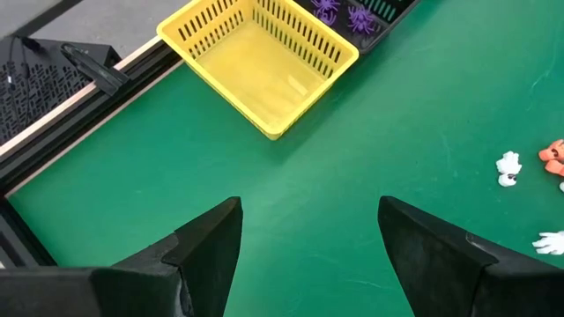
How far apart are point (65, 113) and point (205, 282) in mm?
283

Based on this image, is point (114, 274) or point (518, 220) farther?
point (518, 220)

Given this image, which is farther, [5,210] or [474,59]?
[474,59]

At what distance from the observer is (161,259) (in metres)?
0.061

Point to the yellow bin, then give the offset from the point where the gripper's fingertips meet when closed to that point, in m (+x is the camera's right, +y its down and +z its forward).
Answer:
(258, 62), offset (-0.038, -0.124, 0.194)

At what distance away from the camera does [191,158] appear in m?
0.275

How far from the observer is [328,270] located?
9.65 inches

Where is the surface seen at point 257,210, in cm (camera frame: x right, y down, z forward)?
(-2.4, 4.5, 26.1)

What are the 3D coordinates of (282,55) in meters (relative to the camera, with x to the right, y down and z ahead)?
(-0.002, -0.115, 0.306)

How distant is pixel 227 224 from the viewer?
8.6 cm

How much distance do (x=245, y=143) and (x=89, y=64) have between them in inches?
6.31

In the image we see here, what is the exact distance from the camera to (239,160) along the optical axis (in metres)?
0.276

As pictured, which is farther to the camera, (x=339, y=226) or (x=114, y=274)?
(x=339, y=226)

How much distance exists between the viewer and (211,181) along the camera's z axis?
0.268 meters

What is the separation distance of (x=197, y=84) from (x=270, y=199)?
0.475 ft

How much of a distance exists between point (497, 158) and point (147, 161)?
0.344 meters

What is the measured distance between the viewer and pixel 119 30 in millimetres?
1184

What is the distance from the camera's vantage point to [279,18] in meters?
0.284
